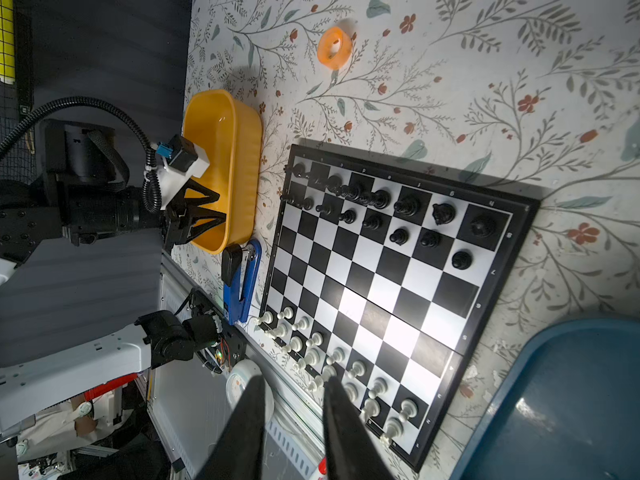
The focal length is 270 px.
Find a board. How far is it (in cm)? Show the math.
Pixel: (385, 297)
Edges: (273, 244), (478, 336)
Size in the image = sqrt((478 - 273)**2 + (336 - 244)**2) = 225 px
True size ~ 27.5 cm
Depth = focal length * true size / size in the image = 270 * 27.5 / 225 = 33.0 cm
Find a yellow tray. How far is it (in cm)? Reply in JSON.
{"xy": [224, 127], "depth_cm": 51.7}
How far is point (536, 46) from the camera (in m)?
0.219
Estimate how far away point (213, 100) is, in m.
0.467
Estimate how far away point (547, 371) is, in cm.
22.4
